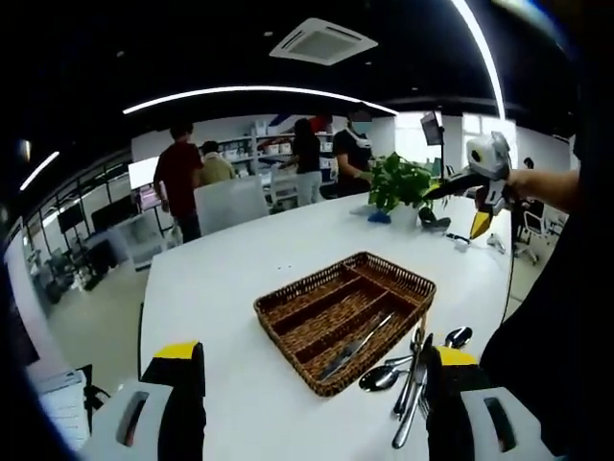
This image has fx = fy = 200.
1. What's the camera's distance to the spot at pixel column 366, row 260, in m?
0.588 metres
2. What is the depth value of the spot at pixel column 340, row 186, in m?
1.648 metres
3. Seen from the camera, which is farther off, the spot at pixel column 329, row 193 or the spot at pixel column 335, row 113?
the spot at pixel column 335, row 113
4. Along the viewing direction, how far away is the spot at pixel column 236, row 299, in m?
0.497 metres
